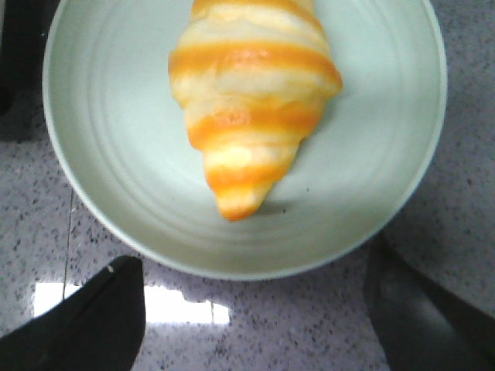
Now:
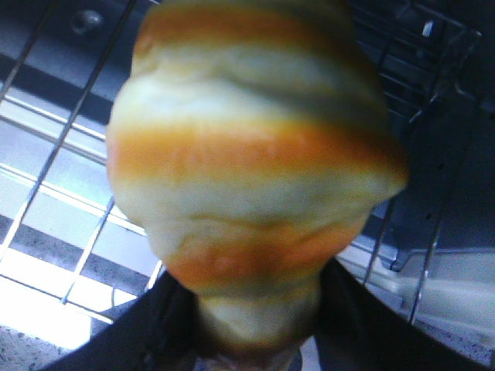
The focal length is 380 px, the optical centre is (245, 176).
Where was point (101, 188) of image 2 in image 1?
out of view
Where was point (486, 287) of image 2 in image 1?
out of view
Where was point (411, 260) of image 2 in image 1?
out of view
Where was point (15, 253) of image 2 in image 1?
out of view
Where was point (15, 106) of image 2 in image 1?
out of view
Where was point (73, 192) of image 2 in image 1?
out of view
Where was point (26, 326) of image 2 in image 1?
out of view
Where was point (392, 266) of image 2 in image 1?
out of view
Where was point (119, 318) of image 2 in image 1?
on the gripper
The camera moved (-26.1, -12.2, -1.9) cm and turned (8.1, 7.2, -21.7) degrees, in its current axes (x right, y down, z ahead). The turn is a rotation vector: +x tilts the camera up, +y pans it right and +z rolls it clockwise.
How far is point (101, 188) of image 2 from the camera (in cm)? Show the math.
Same point in image 1: out of view, so can't triangulate
Depth ~ 16.1 cm
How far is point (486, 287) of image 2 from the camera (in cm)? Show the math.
Same point in image 1: out of view, so can't triangulate
Depth ~ 12.6 cm
